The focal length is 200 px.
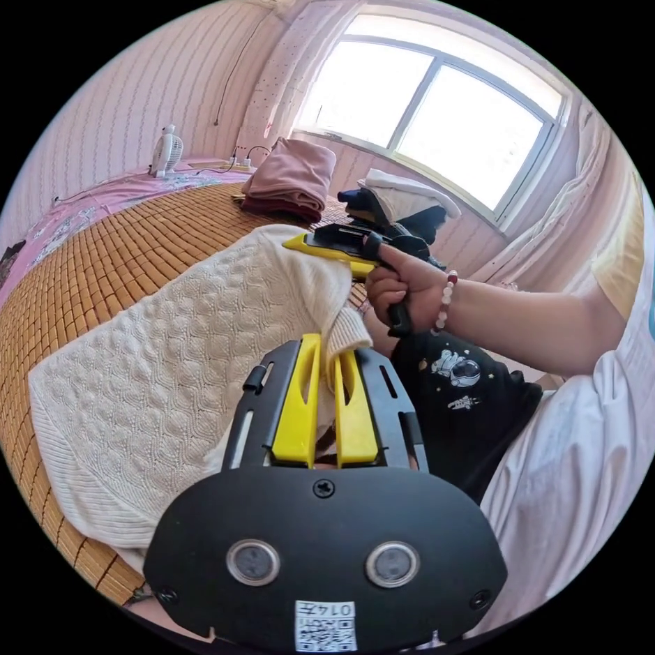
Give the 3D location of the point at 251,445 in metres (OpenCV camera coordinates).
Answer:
(-0.027, 0.041, 0.059)

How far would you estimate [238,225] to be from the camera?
486 millimetres

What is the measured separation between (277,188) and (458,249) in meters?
1.561

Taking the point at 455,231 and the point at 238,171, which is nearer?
the point at 238,171

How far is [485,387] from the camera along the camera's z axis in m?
0.203

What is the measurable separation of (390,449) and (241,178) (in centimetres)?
126.9

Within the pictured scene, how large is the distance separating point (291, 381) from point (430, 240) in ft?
2.490

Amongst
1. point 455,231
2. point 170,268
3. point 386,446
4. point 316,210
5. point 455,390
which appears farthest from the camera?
point 455,231

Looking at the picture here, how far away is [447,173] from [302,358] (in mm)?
2132

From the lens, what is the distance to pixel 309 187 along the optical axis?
498mm

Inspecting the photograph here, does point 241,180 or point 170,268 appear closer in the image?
point 170,268

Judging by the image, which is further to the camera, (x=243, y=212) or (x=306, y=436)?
(x=243, y=212)

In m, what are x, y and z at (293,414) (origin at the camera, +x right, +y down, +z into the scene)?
(-0.014, 0.034, 0.072)

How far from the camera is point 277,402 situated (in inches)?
2.96

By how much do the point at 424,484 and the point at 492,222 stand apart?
1.888 meters

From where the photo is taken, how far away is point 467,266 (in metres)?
1.397

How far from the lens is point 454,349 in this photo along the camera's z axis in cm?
26.9

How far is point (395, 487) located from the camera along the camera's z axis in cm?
4.2

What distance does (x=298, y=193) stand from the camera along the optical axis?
48.8 cm

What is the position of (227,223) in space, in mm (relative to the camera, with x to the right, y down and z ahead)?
(-290, -301, 482)

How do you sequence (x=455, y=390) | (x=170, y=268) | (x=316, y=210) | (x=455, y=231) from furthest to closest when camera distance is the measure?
(x=455, y=231) > (x=316, y=210) > (x=170, y=268) > (x=455, y=390)

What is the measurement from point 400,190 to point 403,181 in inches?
2.36

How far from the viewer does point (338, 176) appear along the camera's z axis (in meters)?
1.452
